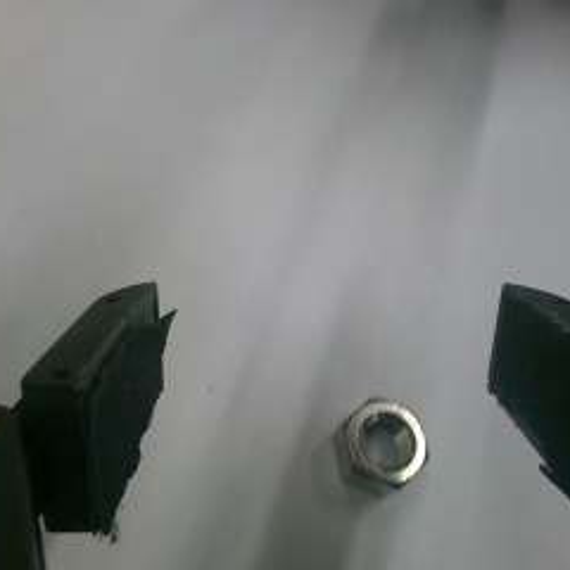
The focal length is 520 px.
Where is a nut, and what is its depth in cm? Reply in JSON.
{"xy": [381, 450], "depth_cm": 13.1}
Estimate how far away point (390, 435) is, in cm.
13.2
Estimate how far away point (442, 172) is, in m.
0.20
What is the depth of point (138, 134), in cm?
18.4
